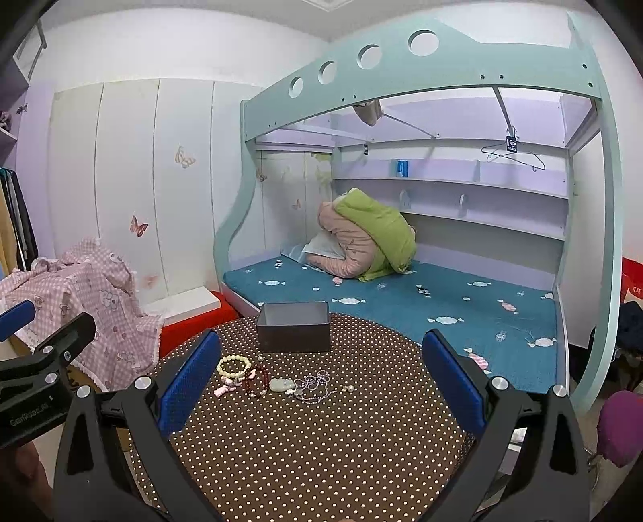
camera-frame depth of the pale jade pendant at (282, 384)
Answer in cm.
38 cm
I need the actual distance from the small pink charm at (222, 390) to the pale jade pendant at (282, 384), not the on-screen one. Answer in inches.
4 in
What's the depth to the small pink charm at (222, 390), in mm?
357 mm
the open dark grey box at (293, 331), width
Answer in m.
0.14 m
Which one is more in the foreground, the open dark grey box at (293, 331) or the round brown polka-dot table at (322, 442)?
The round brown polka-dot table
